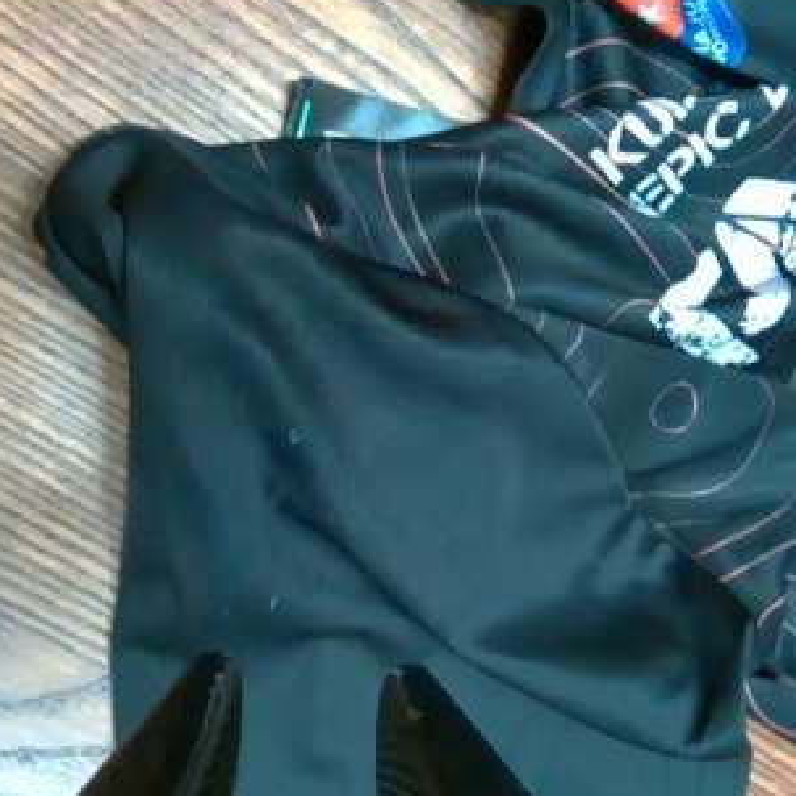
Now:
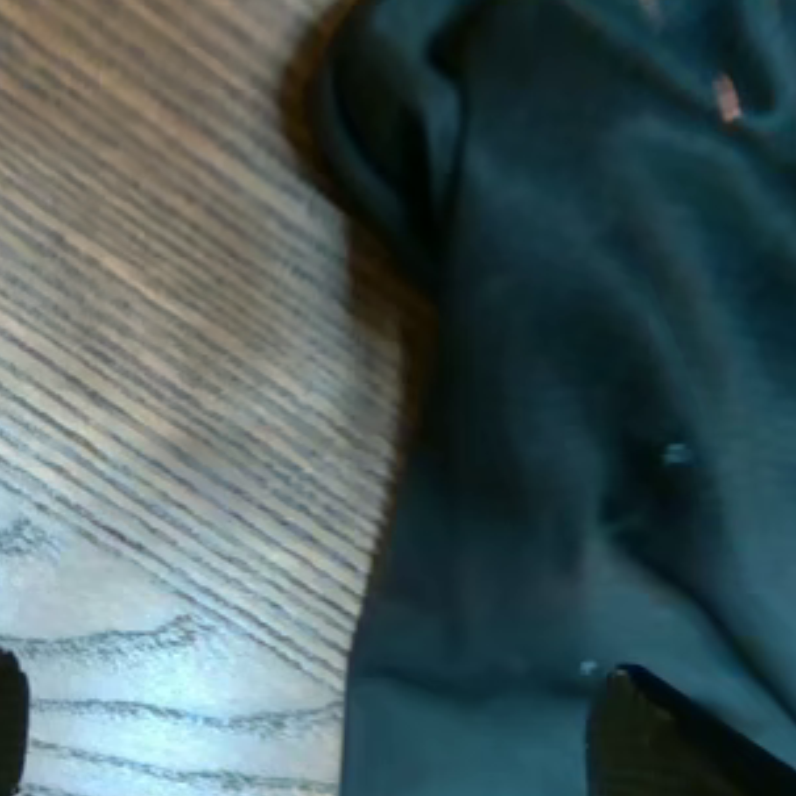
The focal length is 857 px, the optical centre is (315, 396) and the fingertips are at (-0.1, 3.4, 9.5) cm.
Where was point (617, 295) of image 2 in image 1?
[232, 335]
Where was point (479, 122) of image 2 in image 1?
[134, 237]
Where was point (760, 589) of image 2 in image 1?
[386, 536]
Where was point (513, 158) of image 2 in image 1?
[157, 257]
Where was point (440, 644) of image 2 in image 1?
[169, 606]
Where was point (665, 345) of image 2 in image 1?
[271, 366]
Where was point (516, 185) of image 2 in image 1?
[160, 273]
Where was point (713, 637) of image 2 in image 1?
[360, 577]
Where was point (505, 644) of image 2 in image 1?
[214, 597]
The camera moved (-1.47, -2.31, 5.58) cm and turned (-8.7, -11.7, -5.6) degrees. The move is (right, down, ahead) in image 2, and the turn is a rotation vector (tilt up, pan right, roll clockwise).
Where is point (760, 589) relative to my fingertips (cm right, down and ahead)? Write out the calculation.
In image 1: (386, 536)
Lens distortion: small
With the camera's turn undone = (386, 536) rotated by (8.7, 11.7, 5.6) degrees = (557, 422)
Shift in x = 557 - 760 = -203 px
Pixels from centre = 557 - 315 = 242 px
Depth = (focal length * move right - pixels from centre * move ahead) / shift = (857 * (-1.47) - 242 * 5.58) / (-203) = (-1259.79 - 1350.36) / (-203) = -2610.15 / (-203) = 12.9 cm
Right of the camera = (x - centre x) * depth / focal length = (760 - 315) * 12.9 / 857 = 6.7 cm
Down from the camera = (y - centre y) * depth / focal length = (589 - 396) * 12.9 / 857 = 2.9 cm
Offset = (right, down, depth) - fingertips = (6.7, 2.9, 12.9) - (-0.1, 3.4, 9.5) = (6.8, -0.5, 3.4) cm
Between the fingers? no
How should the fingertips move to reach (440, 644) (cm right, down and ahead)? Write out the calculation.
In image 1: (169, 606)
Lens distortion: small
With the camera's turn undone = (169, 606) rotated by (8.7, 11.7, 5.6) degrees = (334, 464)
Shift in y = 464 - 644 = -180 px
Pixels from centre = 464 - 396 = 68 px
Depth = (focal length * move down - pixels from centre * move ahead) / shift = (857 * (-2.31) - 68 * 5.58) / (-180) = (-1979.67 - 379.44) / (-180) = -2359.11 / (-180) = 13.1 cm
Right of the camera = (x - centre x) * depth / focal length = (440 - 315) * 13.1 / 857 = 1.9 cm
Down from the camera = (y - centre y) * depth / focal length = (644 - 396) * 13.1 / 857 = 3.8 cm
Offset = (right, down, depth) - fingertips = (1.9, 3.8, 13.1) - (-0.1, 3.4, 9.5) = (2.0, 0.4, 3.6) cm
Between the fingers? no
